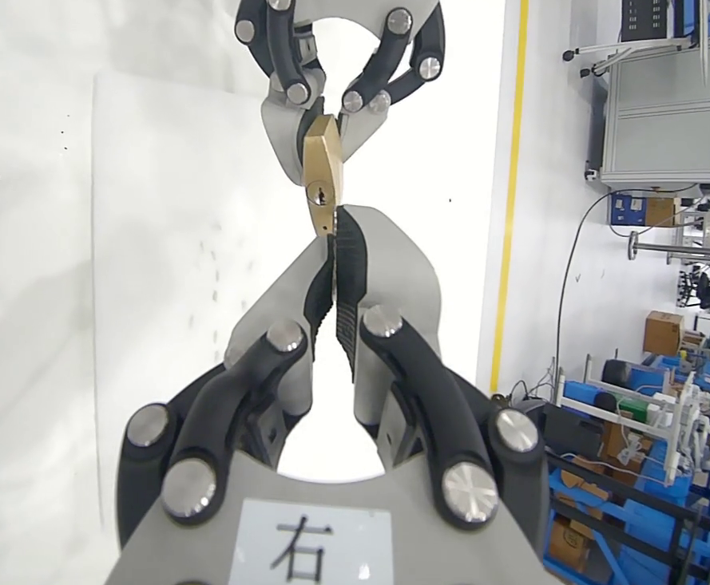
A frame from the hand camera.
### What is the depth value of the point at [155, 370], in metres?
~0.255 m

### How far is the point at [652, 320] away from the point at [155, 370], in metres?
~6.403 m

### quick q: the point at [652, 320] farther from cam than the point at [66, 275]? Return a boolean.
true

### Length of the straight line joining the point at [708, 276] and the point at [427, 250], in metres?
~7.725 m

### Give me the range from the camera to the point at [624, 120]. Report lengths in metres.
~2.682 m

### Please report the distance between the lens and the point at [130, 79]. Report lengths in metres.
~0.204 m

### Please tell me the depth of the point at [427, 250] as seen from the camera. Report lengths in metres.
~0.434 m

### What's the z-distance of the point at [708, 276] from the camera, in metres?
~5.999 m

